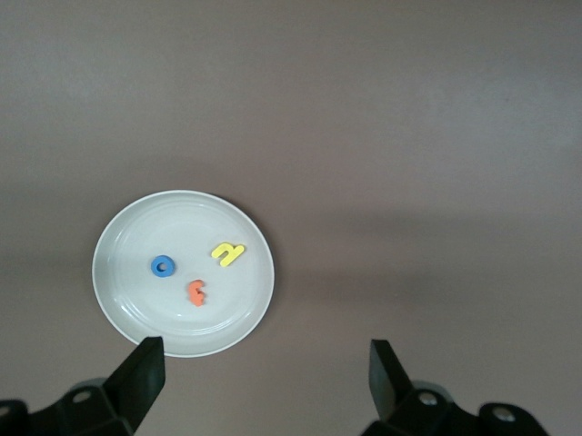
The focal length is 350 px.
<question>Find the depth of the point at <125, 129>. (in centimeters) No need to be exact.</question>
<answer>38 cm</answer>
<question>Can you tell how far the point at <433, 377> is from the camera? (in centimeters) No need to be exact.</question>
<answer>47 cm</answer>
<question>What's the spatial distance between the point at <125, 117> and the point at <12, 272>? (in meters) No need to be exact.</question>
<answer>0.22 m</answer>
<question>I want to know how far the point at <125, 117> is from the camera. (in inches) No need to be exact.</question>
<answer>15 in</answer>
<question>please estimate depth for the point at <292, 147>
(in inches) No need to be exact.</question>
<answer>16 in</answer>
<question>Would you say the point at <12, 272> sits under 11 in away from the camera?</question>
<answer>nope</answer>
